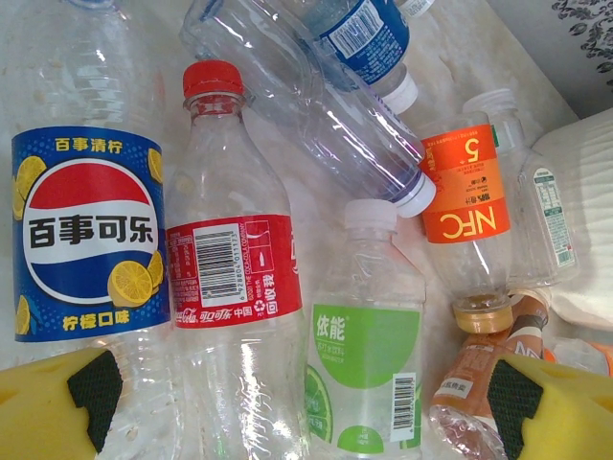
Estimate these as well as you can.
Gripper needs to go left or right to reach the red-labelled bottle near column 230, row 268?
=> Left for the red-labelled bottle near column 230, row 268.
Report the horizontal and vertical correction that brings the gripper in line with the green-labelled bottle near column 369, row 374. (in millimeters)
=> 34 millimeters to the right and 79 millimeters down.
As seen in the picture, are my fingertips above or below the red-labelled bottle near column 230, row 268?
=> The fingertips appear below the red-labelled bottle near column 230, row 268 in the picture.
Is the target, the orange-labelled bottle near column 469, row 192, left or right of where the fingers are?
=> Right for the orange-labelled bottle near column 469, row 192.
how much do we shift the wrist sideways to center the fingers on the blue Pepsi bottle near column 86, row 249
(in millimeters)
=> Estimate: 78 millimeters to the left.
